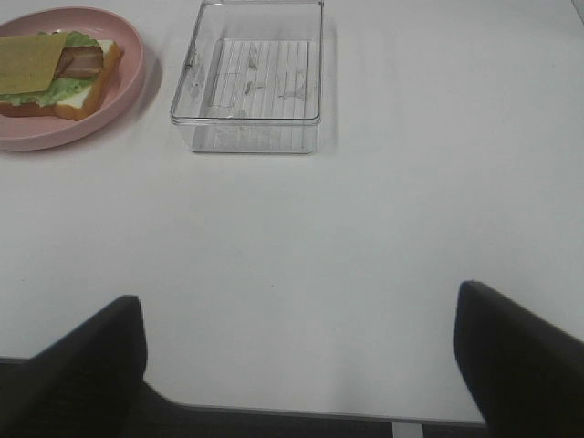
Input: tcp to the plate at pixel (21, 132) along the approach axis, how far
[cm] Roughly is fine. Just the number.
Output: 35
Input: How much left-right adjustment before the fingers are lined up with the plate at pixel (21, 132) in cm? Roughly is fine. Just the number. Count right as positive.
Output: -26
